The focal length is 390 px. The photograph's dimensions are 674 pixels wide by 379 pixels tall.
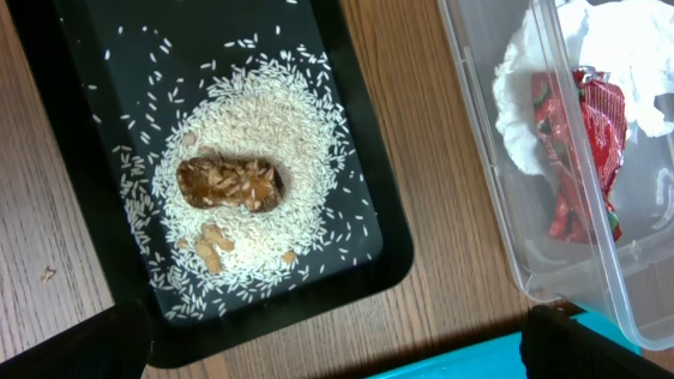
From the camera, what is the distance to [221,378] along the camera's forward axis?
282 millimetres

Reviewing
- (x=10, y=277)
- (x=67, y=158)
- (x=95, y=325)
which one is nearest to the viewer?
(x=95, y=325)

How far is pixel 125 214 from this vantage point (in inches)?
10.40

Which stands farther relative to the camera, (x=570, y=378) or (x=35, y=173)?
(x=35, y=173)

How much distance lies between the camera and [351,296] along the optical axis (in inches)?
10.86

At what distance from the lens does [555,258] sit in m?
0.305

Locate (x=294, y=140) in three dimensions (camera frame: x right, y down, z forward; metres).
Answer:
(-0.031, -0.035, 0.281)

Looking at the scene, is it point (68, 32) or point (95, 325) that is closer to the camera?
point (95, 325)

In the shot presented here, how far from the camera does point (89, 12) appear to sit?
0.258m

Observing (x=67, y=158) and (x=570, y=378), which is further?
(x=67, y=158)

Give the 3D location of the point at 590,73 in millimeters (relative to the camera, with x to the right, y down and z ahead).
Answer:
(169, -77, 256)

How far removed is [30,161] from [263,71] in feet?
0.541

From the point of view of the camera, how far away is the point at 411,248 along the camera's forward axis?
26.3 centimetres

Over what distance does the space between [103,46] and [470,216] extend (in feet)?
0.965

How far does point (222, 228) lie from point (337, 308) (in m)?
0.104

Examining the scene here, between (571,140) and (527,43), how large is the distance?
79mm

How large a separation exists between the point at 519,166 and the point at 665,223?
0.157 metres

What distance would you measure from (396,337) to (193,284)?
15.7 centimetres

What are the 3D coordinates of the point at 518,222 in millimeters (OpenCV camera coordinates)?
(146, 26, 312)

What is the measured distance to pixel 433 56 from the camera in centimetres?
30.2

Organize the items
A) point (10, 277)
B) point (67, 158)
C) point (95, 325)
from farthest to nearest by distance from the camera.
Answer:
point (10, 277)
point (67, 158)
point (95, 325)

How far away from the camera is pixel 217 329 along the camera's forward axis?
0.271 metres

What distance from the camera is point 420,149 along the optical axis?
11.91 inches
